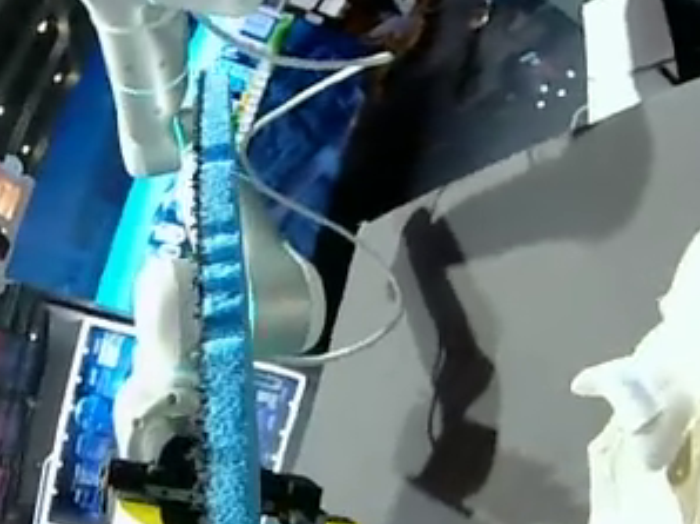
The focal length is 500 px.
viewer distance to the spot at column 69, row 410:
18.0 feet
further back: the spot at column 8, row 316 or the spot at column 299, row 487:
the spot at column 8, row 316
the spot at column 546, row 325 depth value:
1.6 feet
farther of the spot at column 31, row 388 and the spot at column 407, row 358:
the spot at column 31, row 388
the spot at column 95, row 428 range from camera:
18.3 feet
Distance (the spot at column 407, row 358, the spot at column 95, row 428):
20.4 feet
